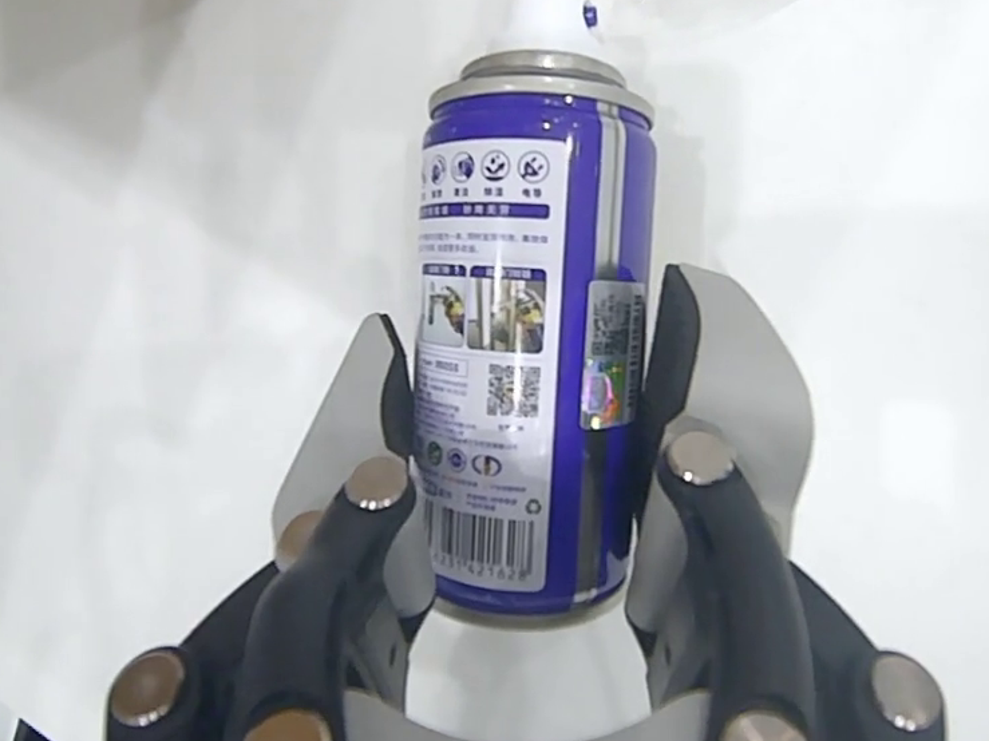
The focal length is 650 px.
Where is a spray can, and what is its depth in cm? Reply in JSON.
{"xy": [535, 159], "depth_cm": 9.3}
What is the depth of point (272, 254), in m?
0.17
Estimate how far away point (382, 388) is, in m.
0.10
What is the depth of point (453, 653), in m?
0.16
